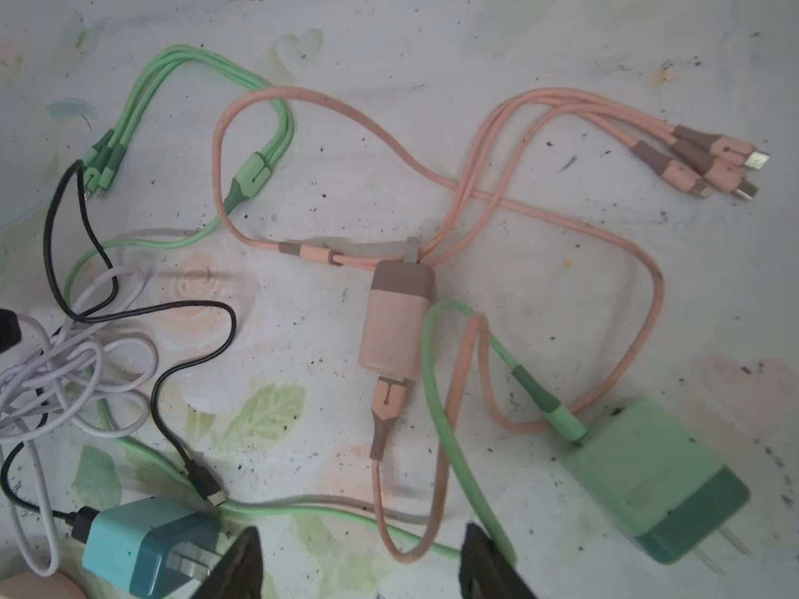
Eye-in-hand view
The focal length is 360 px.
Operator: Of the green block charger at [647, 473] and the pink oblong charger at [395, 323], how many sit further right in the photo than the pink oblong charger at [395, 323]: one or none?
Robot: one
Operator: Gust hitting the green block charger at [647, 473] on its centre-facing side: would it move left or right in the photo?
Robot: right
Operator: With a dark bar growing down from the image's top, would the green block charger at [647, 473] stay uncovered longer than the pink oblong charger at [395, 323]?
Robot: yes
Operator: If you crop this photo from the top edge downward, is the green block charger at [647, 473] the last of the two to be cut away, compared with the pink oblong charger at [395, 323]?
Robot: yes
